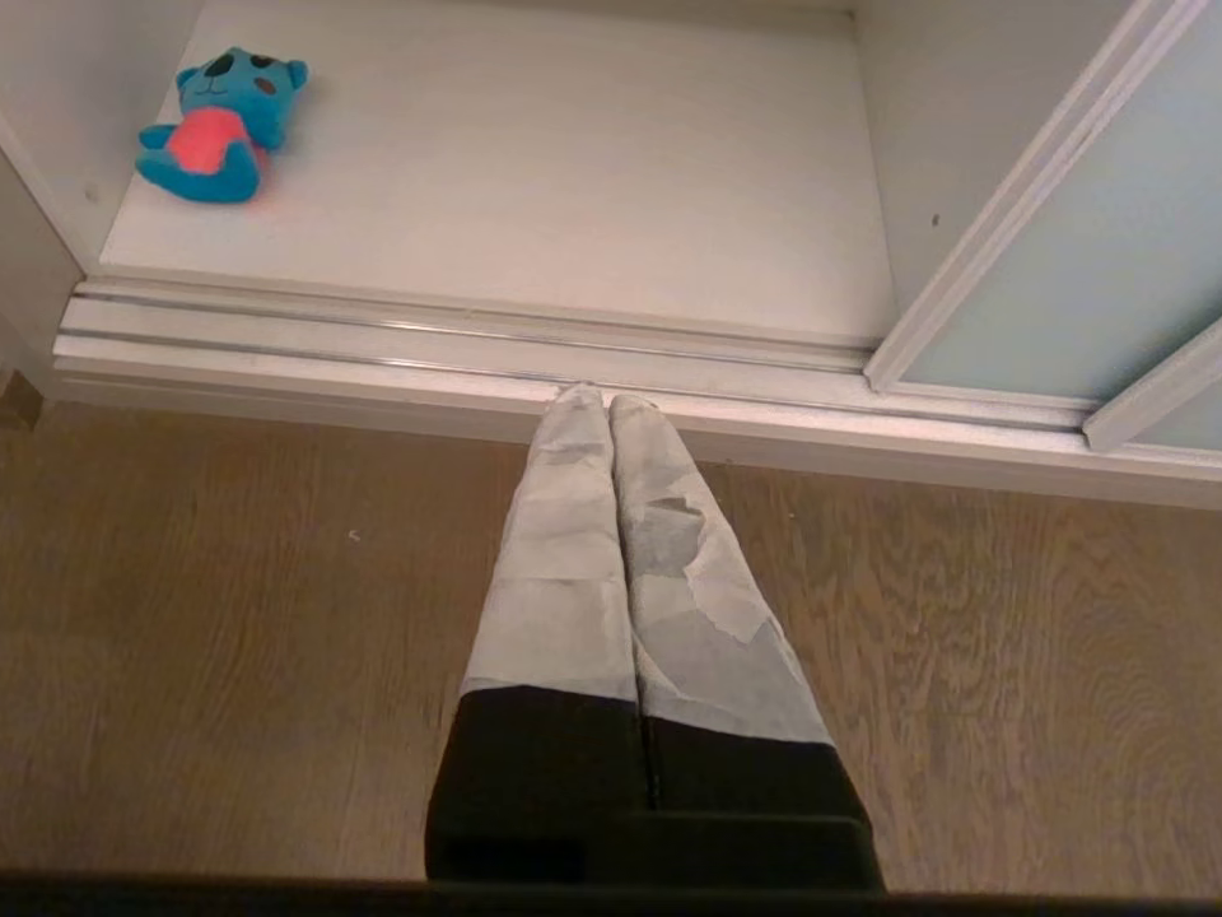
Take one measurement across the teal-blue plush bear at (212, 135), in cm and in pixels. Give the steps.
Real size ≈ 15.3 cm
Edge pixels: (179, 195), (258, 55)
Size in pixels = √((258 - 179)² + (195 - 55)²) = 161 px
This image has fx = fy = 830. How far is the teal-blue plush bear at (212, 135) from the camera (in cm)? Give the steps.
Depth = focal length × real size / size in pixels = 830 × 15.3 / 161 = 78.9 cm
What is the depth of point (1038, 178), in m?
0.517
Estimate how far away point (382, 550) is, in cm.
73.6
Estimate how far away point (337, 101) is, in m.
0.859
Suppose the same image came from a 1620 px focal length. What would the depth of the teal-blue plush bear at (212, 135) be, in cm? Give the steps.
Depth = focal length × real size / size in pixels = 1620 × 15.3 / 161 = 154.0 cm
